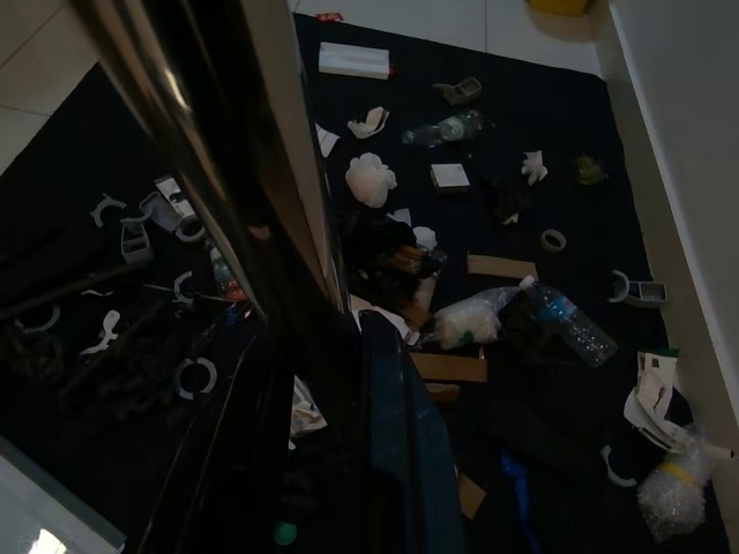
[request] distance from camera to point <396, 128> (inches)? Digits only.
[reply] 40.3
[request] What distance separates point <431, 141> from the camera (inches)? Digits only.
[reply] 39.4
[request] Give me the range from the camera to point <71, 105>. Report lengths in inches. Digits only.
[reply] 36.6
